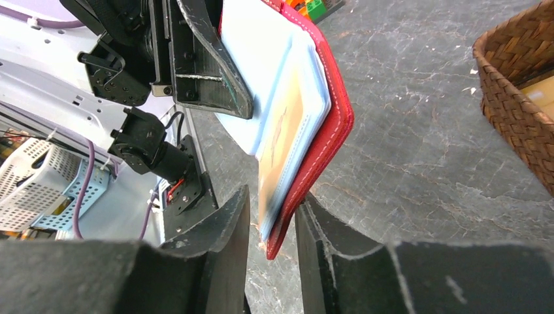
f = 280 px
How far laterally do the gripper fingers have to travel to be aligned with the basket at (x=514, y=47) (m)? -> right 0.193 meters
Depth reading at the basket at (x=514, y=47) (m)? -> about 0.225 meters
